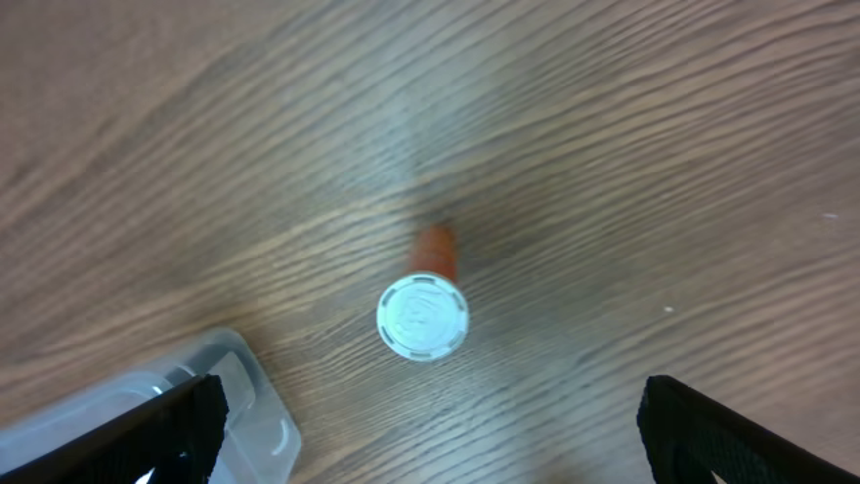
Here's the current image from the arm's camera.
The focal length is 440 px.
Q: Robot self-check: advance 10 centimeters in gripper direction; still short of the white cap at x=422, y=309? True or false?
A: False.
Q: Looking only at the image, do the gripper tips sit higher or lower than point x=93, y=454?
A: Higher.
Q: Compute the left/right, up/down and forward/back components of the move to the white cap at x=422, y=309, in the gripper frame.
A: Left 0.2 centimeters, down 2.1 centimeters, forward 6.7 centimeters.
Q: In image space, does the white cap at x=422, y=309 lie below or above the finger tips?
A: Above.
